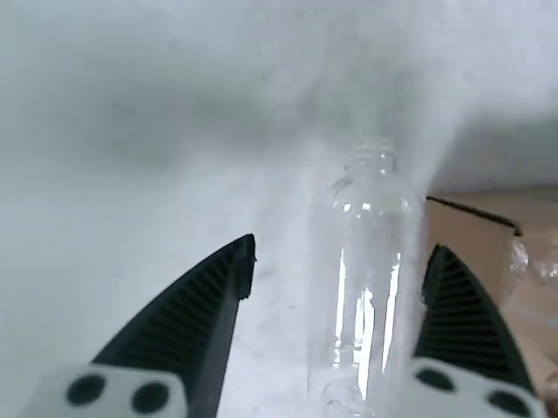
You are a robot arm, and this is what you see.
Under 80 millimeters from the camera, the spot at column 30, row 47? No
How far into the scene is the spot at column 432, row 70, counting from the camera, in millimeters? Around 174 millimeters
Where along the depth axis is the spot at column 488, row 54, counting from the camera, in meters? Around 0.179 meters
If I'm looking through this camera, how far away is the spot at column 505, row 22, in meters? Around 0.178 meters
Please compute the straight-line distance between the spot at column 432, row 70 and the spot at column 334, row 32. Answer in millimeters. Around 47 millimeters
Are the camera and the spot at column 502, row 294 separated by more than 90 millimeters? Yes
